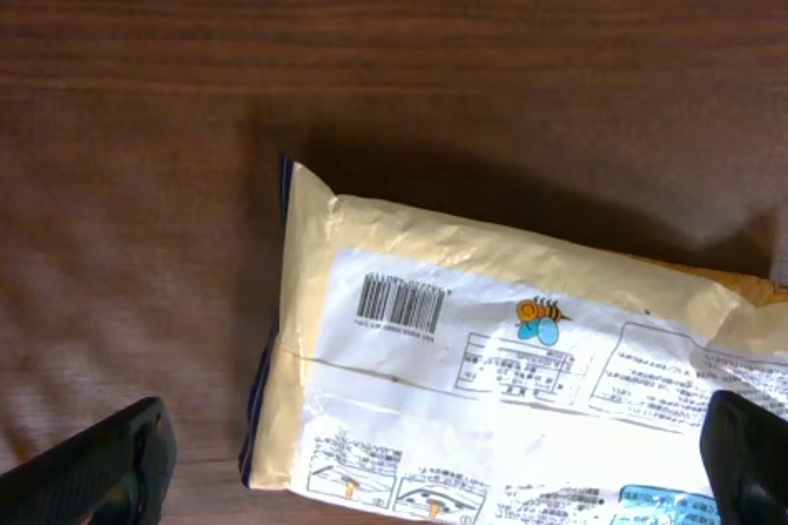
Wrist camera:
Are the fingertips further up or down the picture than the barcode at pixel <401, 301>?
Down
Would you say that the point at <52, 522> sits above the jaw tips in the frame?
No
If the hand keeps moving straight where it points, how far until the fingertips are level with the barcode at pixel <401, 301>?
About 2.7 in
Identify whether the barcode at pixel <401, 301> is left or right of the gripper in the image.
Left
